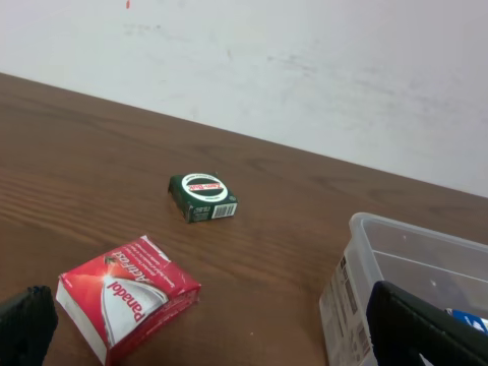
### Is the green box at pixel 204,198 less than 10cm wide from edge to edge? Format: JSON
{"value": true}

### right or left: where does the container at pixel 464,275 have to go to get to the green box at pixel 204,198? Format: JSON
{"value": "left"}

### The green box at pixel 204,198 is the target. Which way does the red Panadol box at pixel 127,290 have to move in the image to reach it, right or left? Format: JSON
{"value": "right"}

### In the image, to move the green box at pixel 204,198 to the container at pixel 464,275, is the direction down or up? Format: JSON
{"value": "down"}

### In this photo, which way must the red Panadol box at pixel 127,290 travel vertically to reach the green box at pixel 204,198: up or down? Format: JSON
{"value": "up"}

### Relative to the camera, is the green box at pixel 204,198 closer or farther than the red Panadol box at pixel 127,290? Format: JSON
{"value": "farther"}

